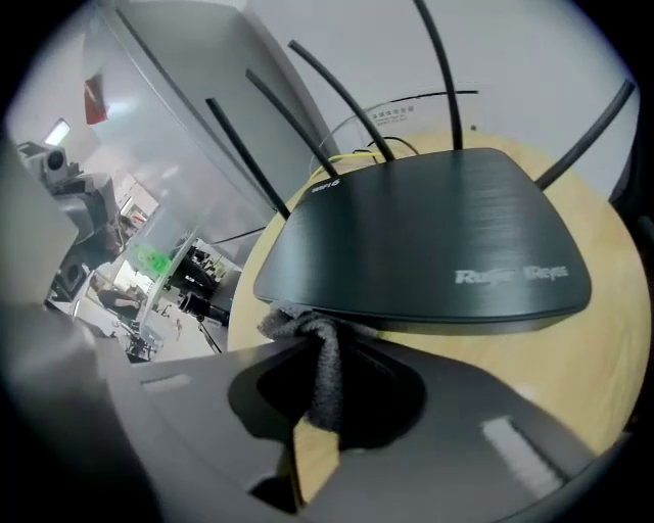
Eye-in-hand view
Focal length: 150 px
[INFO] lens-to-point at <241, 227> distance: 41.9 cm
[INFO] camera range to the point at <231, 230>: 45.0 cm
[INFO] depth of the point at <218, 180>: 27.9 cm
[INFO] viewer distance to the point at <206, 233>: 53.2 cm
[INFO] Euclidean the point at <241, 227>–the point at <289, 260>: 37.5 cm
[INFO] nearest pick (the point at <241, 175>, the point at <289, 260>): the point at <289, 260>
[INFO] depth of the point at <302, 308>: 11.0 cm
